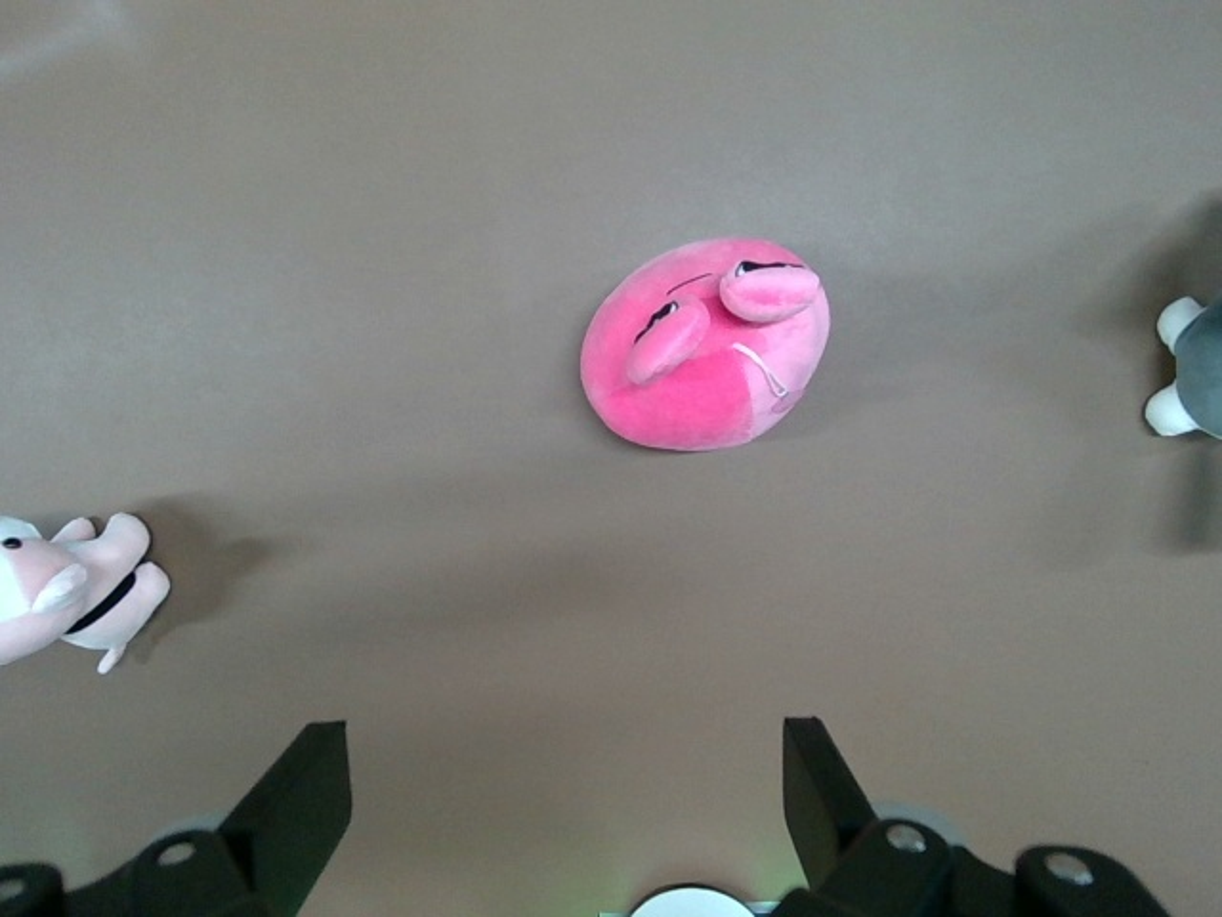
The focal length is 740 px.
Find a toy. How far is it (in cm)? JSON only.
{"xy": [701, 348], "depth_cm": 48.9}
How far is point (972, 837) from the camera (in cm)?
69.2
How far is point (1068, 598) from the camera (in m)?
0.647
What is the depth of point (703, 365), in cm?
49.6
